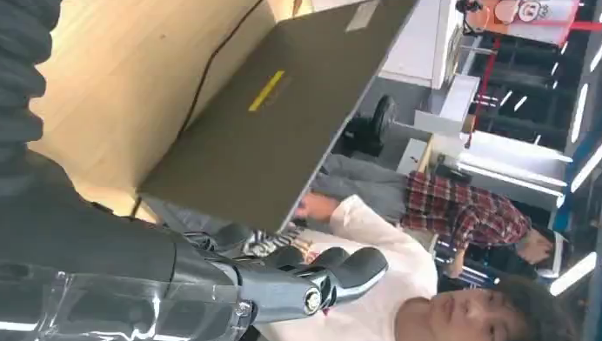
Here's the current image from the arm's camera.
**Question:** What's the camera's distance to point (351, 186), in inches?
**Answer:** 108.6

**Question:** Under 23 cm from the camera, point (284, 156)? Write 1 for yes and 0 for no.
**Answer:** 0

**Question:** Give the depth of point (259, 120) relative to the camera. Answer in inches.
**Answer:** 16.5

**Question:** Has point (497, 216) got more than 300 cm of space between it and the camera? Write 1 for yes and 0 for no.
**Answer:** 0

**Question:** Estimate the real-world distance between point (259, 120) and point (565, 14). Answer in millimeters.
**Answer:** 664

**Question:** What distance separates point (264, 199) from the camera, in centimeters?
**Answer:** 32.8

